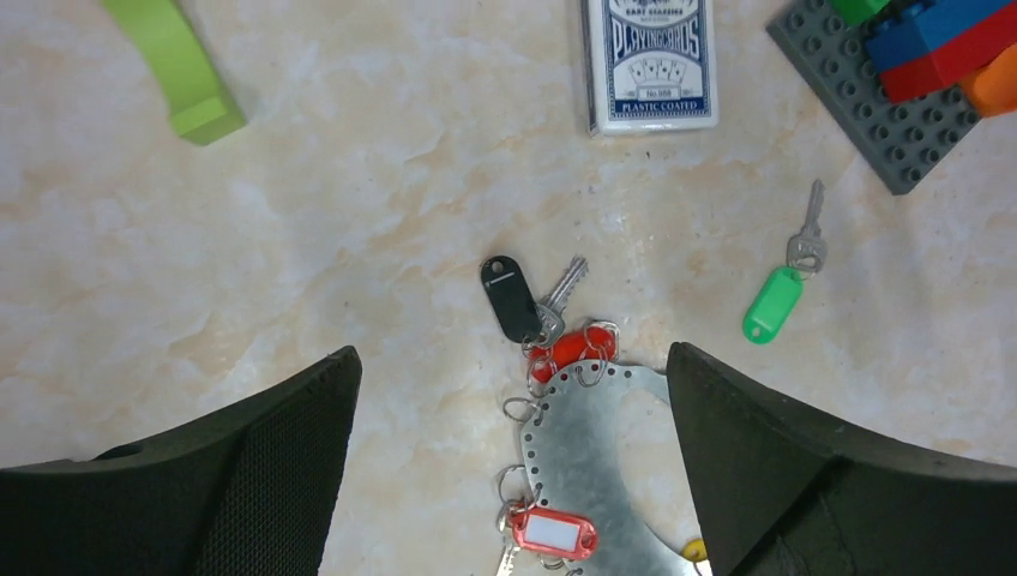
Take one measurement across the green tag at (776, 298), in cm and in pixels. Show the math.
Actual size ≈ 4.8 cm
Edge pixels: (751, 341), (794, 271)
Size in pixels = √((794 − 751)² + (341 − 271)²) = 82 px
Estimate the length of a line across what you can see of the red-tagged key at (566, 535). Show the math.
Actual size ≈ 5.1 cm
Edge pixels: (510, 524), (597, 542)
Size in pixels = √((597 − 510)² + (542 − 524)²) = 89 px
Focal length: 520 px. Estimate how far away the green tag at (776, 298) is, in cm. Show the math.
Depth = focal length × actual size / size in pixels = 520 × 4.8 / 82 = 30.4 cm
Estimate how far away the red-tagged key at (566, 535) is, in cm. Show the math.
Depth = focal length × actual size / size in pixels = 520 × 5.1 / 89 = 29.8 cm
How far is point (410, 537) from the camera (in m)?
0.281
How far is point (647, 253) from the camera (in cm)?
28.8
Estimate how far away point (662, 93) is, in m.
0.263
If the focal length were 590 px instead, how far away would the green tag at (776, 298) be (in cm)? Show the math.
Depth = focal length × actual size / size in pixels = 590 × 4.8 / 82 = 34.5 cm
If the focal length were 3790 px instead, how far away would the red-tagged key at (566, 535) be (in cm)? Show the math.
Depth = focal length × actual size / size in pixels = 3790 × 5.1 / 89 = 217.2 cm
